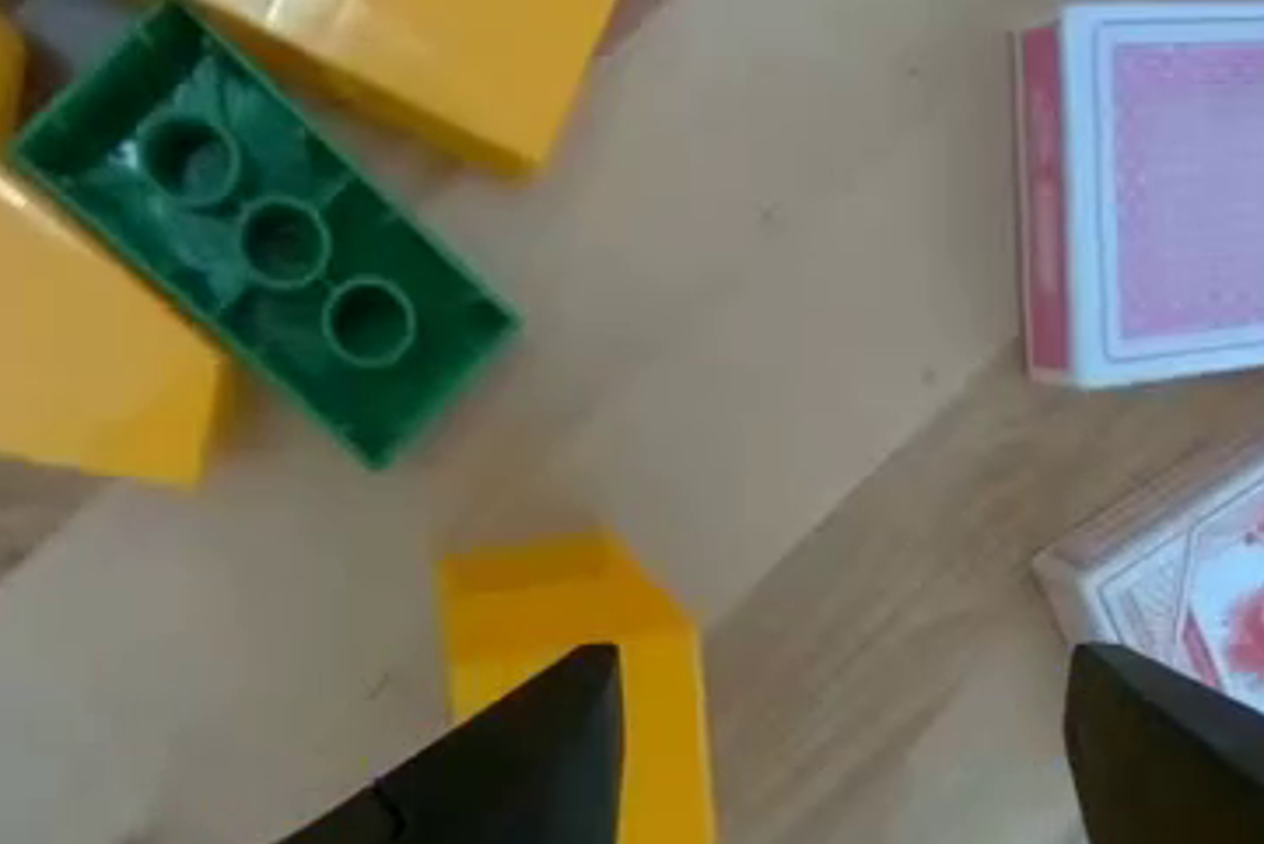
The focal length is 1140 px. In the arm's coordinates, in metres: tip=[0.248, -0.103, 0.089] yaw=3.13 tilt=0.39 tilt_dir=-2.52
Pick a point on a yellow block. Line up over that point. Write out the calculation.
Yellow block: at (547, 597)
Spot straight below the gripper: (645, 542)
Offset right in the picture: about -0.022 m
Offset up in the picture: about -0.001 m
Picture right, in the arm's axes = (cos(yaw), sin(yaw)) = (cos(3.13), sin(3.13)) = (-1.000, 0.012)
Picture up, in the arm's axes = (-sin(yaw), cos(yaw)) = (-0.012, -1.000)
Move = offset right * picture right + offset up * picture up = -0.022 * (-1.000, 0.012) + (-0.001) * (-0.012, -1.000) = (0.022, 0.001) m
Goal = tip + move = (0.248, -0.103) + (0.022, 0.001) = (0.270, -0.102) m
Distance to move = sqrt(0.022^2 + 0.001^2) = 0.022 m
Lined up before moving (within 0.02 m)? 0.022 >= 0.02, so no
